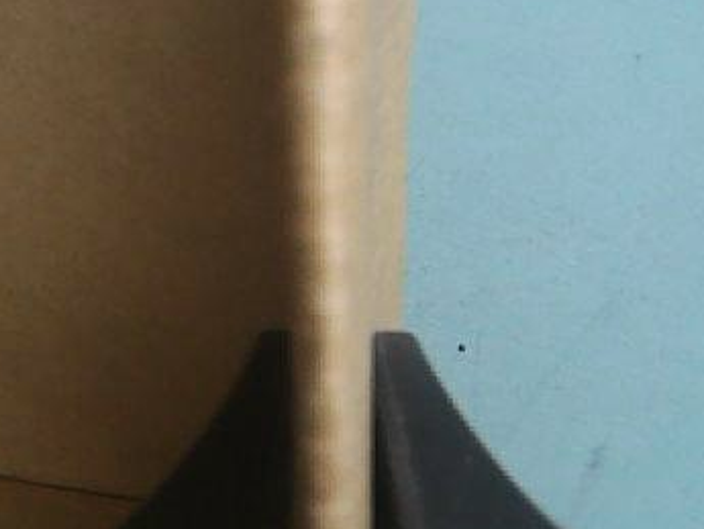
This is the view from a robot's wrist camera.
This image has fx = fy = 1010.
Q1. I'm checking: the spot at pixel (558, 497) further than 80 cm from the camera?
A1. No.

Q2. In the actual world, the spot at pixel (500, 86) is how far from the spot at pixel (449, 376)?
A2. Around 10.6 cm, point to point.

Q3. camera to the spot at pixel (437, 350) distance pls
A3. Depth: 36.0 cm.

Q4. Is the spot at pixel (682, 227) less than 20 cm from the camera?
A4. No.

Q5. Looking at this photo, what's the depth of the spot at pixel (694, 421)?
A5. Maybe 37.7 cm.

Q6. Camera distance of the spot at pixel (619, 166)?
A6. It's 37.6 cm away.

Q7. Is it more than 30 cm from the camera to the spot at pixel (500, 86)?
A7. Yes.

